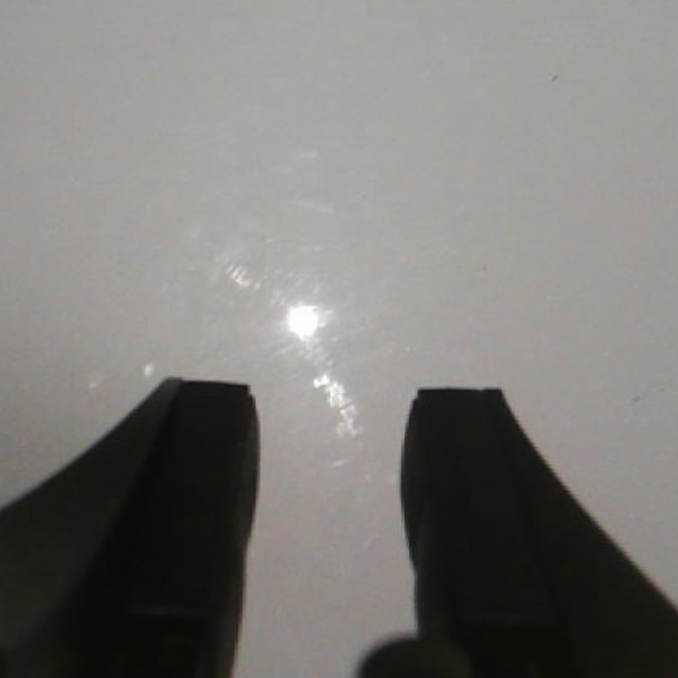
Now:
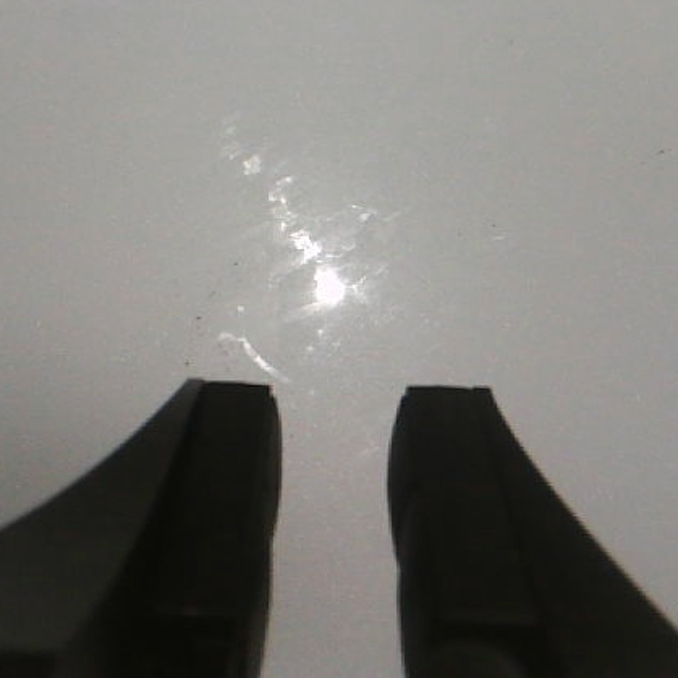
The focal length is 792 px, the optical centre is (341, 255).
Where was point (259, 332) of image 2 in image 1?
hidden
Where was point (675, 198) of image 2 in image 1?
[646, 452]
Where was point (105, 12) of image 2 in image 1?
[73, 227]
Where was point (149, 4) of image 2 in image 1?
[118, 217]
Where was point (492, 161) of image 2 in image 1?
hidden
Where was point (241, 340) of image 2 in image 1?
hidden
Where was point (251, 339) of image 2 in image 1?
hidden
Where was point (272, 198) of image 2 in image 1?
hidden
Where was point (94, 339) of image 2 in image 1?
hidden
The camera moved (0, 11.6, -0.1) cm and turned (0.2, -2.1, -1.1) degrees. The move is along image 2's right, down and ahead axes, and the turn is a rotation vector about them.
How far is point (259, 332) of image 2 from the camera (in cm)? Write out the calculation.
Match in image 1: hidden, so can't triangulate
Depth by eye ≈ 32.3 cm
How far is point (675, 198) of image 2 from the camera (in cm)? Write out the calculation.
Match in image 1: (646, 452)
Lens distortion: small
Corrected for the turn = (646, 452) rotated by (-0.2, 2.1, 1.1) degrees = (676, 464)
Parallax in y = 464 - 198 = 266 px
Pixels from centre = 464 - 255 = 209 px
Depth = (focal length · move down - pixels from centre · move ahead) / parallax = (792 · 11.6 - 209 · (-0.1)) / 266 = (9187.2 - (-20.9)) / 266 = 9208.1 / 266 = 34.6 cm
